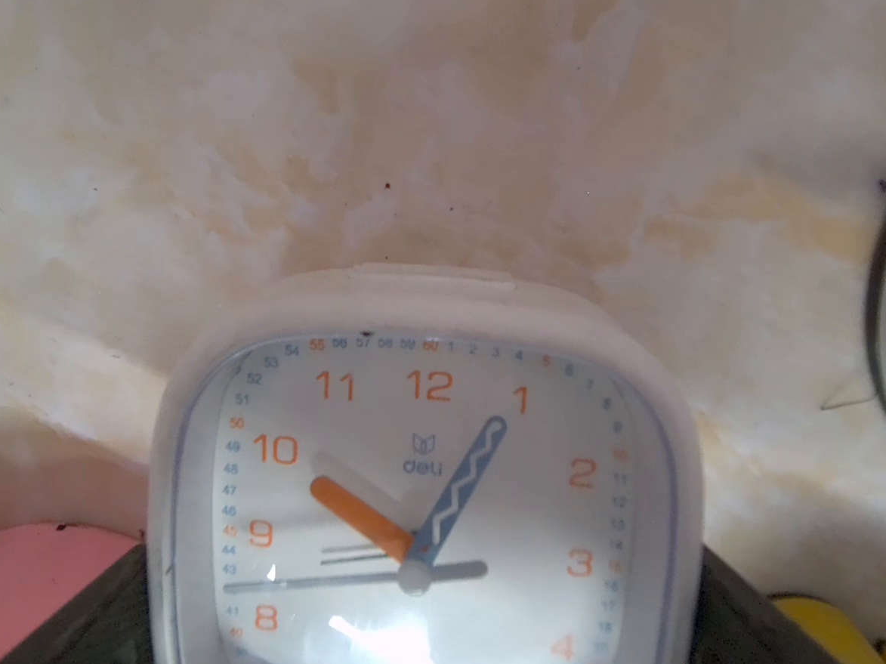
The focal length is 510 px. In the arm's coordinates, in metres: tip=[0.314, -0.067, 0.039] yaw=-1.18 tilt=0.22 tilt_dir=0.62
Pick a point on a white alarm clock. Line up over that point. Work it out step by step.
White alarm clock: pixel (425, 452)
Going straight down, the gripper lands at: (408, 573)
Error right in the image ≈ 0.003 m
Error up in the image ≈ 0.026 m
Image right, in the arm's axes = (cos(yaw), sin(yaw)) = (cos(-1.18), sin(-1.18)) = (0.381, -0.925)
Image up, in the arm's axes = (-sin(yaw), cos(yaw)) = (0.925, 0.381)
Move = error right · image right + error up · image up = 0.003 · (0.381, -0.925) + 0.026 · (0.925, 0.381) = (0.025, 0.007) m
New position = tip + move = (0.314, -0.067) + (0.025, 0.007) = (0.339, -0.060) m
Distance to move = √(0.025² + 0.007²) = 0.026 m
Lined up before the move (within 0.02 m)? 0.026 ≥ 0.02, so no
